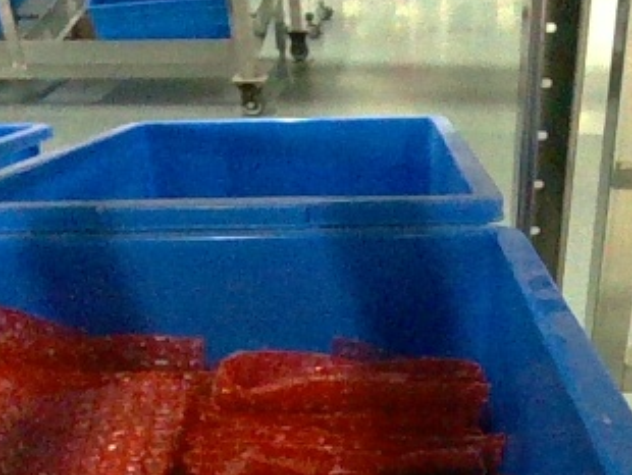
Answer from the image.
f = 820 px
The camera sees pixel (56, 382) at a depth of 43.3 cm.
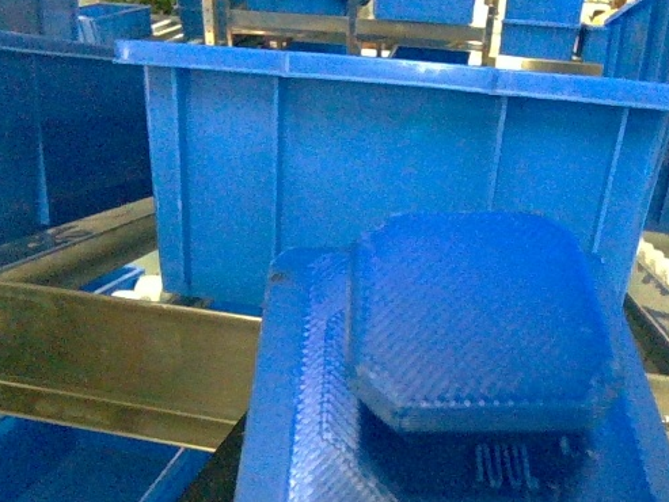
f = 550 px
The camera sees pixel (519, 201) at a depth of 32.1 cm.
